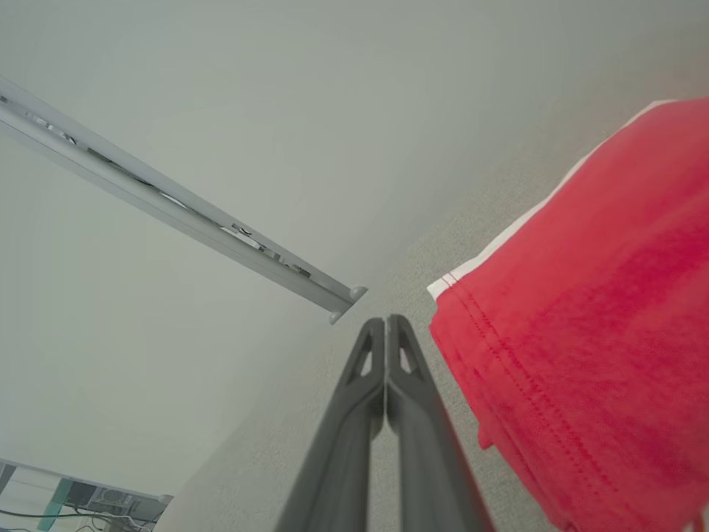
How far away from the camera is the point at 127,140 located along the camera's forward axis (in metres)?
0.506

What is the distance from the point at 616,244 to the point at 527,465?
3.20 inches

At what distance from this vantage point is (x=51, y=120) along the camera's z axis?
1.559 ft

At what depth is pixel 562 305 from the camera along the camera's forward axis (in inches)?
5.02

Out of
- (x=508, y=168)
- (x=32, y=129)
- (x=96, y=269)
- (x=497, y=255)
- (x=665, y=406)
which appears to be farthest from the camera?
(x=96, y=269)

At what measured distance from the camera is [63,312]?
65.9 cm

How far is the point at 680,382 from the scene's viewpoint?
0.302ft

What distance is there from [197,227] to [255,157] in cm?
13.7

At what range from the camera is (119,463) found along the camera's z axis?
3.233 ft

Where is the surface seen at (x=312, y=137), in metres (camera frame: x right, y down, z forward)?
(-0.059, -0.184, 0.522)

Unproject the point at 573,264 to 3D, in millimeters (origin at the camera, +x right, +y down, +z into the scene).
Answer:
(84, 0, 133)

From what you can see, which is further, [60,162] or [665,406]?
[60,162]

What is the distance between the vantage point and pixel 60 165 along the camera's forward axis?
500mm

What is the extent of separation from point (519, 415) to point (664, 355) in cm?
4.8

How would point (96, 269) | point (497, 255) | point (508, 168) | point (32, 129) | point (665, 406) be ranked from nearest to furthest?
point (665, 406) → point (497, 255) → point (508, 168) → point (32, 129) → point (96, 269)

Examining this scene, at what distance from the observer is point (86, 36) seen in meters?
0.428

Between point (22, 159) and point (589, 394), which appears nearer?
point (589, 394)

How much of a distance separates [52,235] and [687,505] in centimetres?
74.8

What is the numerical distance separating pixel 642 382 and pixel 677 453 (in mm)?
20

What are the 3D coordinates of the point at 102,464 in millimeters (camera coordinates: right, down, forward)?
(-665, 524, 981)

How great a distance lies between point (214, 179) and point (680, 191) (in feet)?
1.799

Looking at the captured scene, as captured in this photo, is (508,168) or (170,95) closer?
(508,168)

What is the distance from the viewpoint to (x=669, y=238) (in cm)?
10.6
